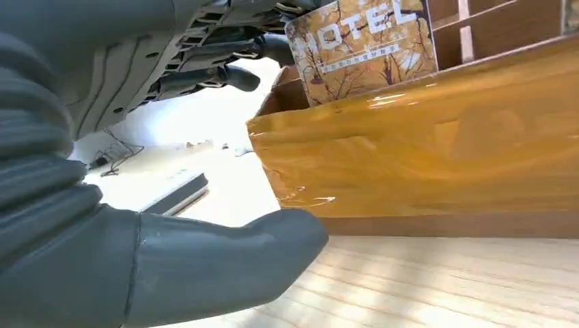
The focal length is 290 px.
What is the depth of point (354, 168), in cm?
13.3
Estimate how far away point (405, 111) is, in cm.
10.9
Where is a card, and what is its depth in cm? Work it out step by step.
Pixel: (361, 42)
Endpoints: (296, 62), (427, 24)
Size in the image = √((427 - 296)² + (62 - 24)²) = 136 px
True size ≈ 5.2 cm
Distance = focal length · true size / size in the image = 290 · 5.2 / 136 = 11.1 cm
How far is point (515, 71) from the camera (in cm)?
8.8
